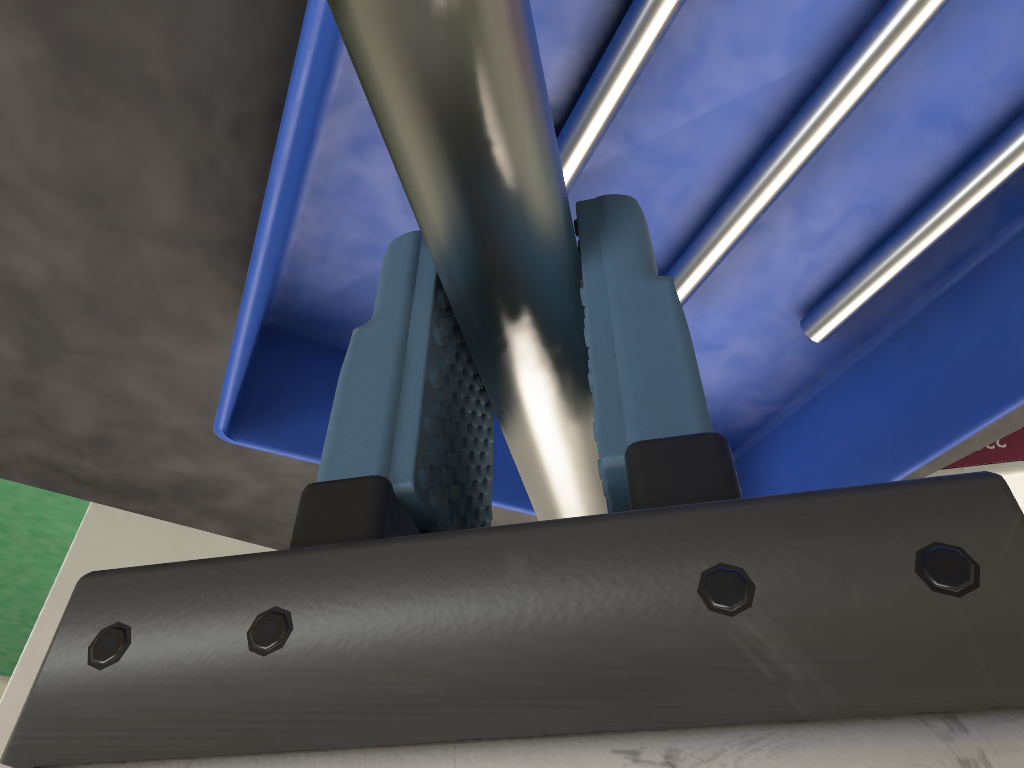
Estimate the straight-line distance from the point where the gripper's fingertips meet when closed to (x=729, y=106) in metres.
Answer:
0.23

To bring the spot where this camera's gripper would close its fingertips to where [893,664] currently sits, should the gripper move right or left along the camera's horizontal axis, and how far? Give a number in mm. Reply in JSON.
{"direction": "right", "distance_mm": 26}

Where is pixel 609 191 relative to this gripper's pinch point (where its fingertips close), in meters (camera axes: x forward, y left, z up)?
(0.211, -0.044, 0.077)

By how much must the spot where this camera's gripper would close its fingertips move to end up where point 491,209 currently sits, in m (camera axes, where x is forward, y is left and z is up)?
(-0.042, 0.006, 0.006)

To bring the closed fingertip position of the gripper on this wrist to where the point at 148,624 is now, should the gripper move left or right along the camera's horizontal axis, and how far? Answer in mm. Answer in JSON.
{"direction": "left", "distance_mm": 41}

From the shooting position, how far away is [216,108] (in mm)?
315

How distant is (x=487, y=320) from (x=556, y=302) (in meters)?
0.01

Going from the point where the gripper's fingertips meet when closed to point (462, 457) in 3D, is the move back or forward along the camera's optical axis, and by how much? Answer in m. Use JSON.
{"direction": "back", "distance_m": 0.024}

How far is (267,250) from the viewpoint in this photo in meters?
0.27

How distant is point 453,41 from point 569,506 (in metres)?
0.10

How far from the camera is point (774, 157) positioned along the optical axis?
31.2 cm

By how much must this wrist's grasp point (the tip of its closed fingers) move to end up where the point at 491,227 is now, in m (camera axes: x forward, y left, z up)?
(-0.040, 0.006, 0.004)

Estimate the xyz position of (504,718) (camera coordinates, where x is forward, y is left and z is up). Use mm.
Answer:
(58, 1, -28)

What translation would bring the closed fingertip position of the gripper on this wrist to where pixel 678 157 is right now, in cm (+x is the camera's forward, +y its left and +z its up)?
(19.7, -7.5, 8.9)

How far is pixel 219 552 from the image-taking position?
0.73m

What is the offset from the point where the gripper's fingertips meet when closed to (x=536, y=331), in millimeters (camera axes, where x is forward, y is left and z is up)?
(-24, 0, -9)

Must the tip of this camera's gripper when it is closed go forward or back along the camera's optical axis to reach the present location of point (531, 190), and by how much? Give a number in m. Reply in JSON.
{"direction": "back", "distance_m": 0.041}

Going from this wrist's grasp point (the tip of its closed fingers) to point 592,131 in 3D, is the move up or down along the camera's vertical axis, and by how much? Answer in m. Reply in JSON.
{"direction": "up", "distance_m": 0.091}

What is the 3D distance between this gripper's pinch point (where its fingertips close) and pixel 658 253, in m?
0.26
